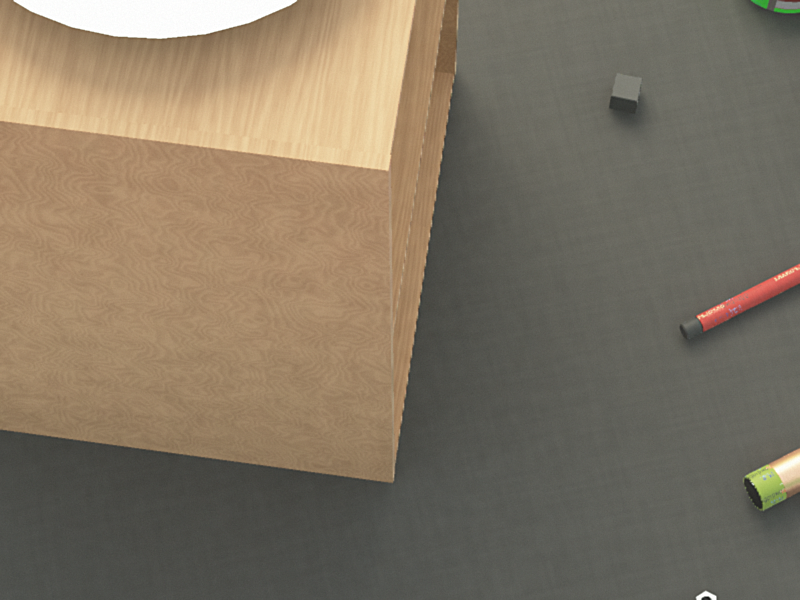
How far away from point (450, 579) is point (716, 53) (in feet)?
1.481

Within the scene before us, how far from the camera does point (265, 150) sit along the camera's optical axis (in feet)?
3.653

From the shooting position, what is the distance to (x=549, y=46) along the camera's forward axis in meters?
1.684

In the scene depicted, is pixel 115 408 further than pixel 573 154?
No

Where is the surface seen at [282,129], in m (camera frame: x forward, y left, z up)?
(1.119, 0.058, 0.084)

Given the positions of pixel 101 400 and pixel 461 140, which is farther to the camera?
pixel 461 140

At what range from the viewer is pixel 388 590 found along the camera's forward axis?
152.0 cm

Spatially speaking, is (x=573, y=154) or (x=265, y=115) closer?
(x=265, y=115)

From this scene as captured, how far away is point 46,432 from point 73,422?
0.037 meters

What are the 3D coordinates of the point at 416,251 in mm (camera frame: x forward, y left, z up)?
(1609, -12, 34)

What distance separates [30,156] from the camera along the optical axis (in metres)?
1.153

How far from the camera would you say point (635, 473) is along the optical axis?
5.093ft

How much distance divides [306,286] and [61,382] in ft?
0.884

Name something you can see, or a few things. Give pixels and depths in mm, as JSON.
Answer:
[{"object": "cube", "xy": [625, 93], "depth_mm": 1646}]

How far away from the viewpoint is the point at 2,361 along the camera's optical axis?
56.66 inches

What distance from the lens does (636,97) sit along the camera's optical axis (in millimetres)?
1645

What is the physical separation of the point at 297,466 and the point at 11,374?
0.211 meters

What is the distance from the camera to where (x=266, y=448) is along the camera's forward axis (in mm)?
1522
